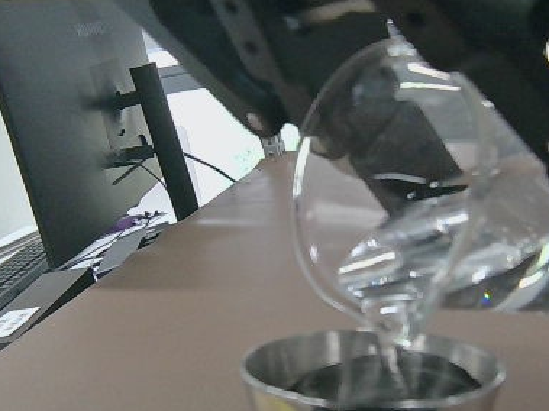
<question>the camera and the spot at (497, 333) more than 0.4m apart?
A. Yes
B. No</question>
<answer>A</answer>
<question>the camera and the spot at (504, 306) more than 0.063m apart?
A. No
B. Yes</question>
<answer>B</answer>
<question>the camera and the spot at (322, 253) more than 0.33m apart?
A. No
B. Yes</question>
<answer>A</answer>
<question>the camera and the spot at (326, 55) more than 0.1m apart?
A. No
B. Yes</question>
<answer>B</answer>
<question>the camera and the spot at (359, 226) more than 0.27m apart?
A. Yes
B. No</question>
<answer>B</answer>
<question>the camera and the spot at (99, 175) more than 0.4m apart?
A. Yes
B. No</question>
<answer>A</answer>
